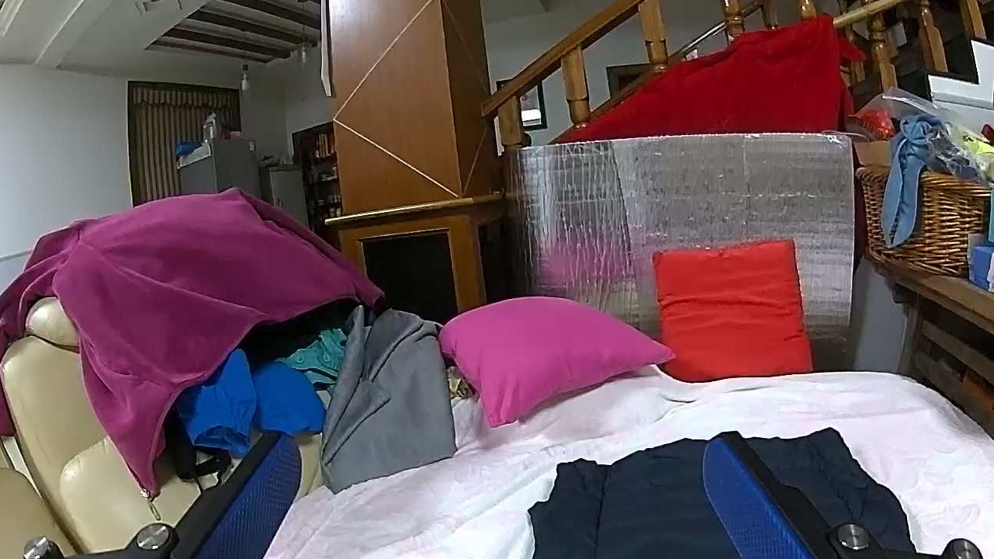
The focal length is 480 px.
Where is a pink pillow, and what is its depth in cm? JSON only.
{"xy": [522, 352], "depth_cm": 86.8}
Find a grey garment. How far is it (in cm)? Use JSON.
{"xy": [389, 414], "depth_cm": 87.8}
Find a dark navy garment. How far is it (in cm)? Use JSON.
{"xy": [635, 547], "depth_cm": 46.5}
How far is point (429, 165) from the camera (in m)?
1.20
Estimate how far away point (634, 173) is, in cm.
124.0
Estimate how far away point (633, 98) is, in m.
1.20
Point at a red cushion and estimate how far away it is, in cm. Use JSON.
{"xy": [729, 306], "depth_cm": 111.7}
